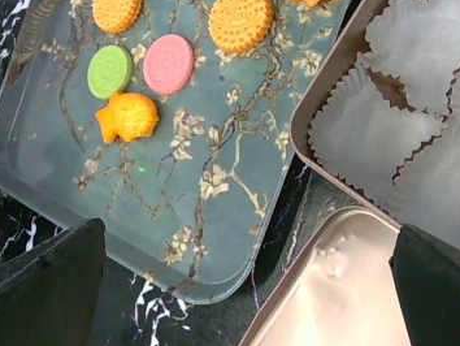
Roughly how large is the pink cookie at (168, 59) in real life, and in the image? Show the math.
Real size: about 4.6 cm
Edges: (168, 34), (168, 94)
Size in the image = 94 - 34 = 60 px
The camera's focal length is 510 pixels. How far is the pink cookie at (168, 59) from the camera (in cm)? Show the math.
Depth = focal length * real size / size in the image = 510 * 4.6 / 60 = 39.1 cm
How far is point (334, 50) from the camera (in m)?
0.264
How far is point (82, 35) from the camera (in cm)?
44.1
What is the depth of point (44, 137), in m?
0.450
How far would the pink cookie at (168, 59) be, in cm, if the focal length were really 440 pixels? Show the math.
Depth = focal length * real size / size in the image = 440 * 4.6 / 60 = 33.7 cm
